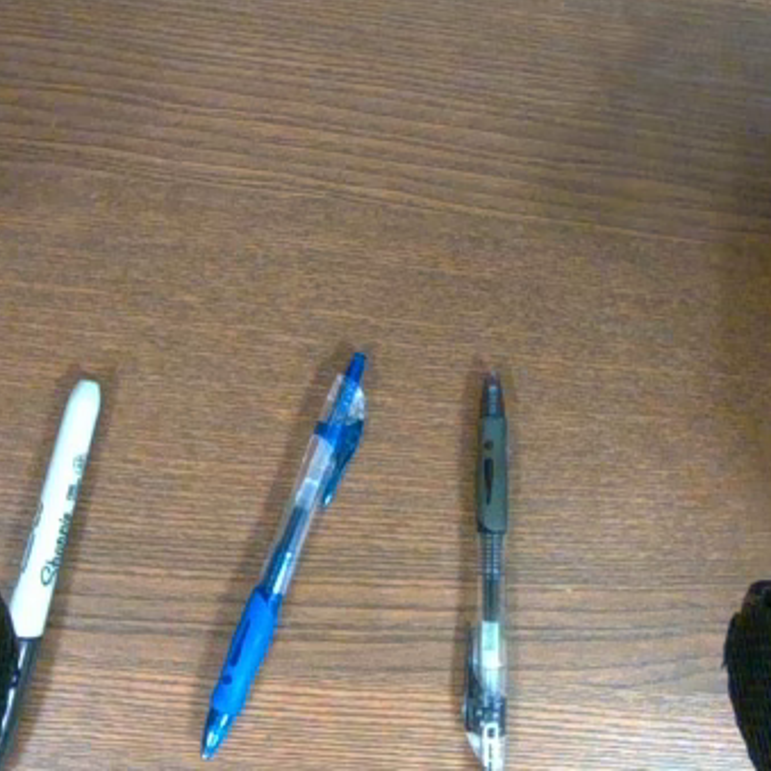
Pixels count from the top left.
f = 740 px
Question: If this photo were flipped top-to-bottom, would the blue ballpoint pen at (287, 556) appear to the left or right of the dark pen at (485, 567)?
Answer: left

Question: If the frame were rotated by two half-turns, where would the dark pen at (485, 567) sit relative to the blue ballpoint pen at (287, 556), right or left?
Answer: right

